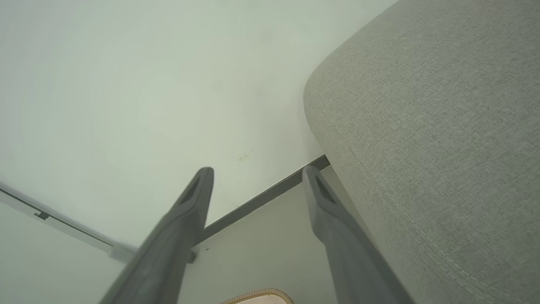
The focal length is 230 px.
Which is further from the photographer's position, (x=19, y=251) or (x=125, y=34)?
(x=19, y=251)

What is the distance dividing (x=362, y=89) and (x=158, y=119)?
49.3 centimetres

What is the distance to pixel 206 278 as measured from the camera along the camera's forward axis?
28.62 inches

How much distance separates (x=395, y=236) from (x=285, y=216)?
520 mm

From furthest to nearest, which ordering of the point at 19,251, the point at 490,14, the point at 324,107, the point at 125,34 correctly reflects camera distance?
the point at 19,251 > the point at 125,34 > the point at 324,107 > the point at 490,14

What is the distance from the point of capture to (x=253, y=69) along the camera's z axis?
0.54 metres

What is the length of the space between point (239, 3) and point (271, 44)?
101mm

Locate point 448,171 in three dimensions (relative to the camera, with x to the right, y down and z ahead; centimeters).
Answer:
(14.4, 1.5, 18.0)

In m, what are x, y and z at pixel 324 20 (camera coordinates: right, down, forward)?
(0.117, -0.282, 0.503)

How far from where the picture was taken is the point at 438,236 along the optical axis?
0.17 metres

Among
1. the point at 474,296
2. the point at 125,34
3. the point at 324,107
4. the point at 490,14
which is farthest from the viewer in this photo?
the point at 125,34

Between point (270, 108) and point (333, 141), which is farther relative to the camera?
point (270, 108)

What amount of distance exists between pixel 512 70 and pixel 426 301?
209mm

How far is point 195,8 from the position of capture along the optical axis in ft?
1.51

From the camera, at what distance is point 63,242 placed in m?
0.70

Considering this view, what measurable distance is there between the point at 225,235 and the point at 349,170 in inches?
26.12

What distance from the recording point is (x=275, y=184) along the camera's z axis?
76.5cm

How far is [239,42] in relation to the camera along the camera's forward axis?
1.659 ft

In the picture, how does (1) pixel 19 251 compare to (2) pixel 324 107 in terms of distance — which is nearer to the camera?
(2) pixel 324 107

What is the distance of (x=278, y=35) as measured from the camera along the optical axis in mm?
508

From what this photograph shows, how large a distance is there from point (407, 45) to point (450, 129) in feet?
0.52

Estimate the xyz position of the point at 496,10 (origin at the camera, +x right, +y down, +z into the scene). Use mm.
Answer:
(242, -152, 239)

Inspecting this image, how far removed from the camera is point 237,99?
578 millimetres
